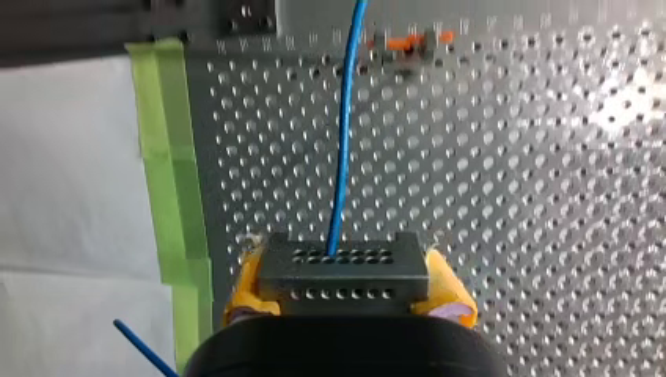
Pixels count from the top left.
For my depth test, please say which of the point at <85, 330> and the point at <544, 302> is the farther object.
The point at <85, 330>.
what is distance between the point at <40, 98> and the point at <193, 263>
Report lengths in mm. No need to be exact. Don't use digits.
Two hundred nine millimetres.
Give me the range from the camera to the point at <332, 40>. Report lengths in mm. No need to be exact. Don't use digits.
Three hundred eighty-seven millimetres.
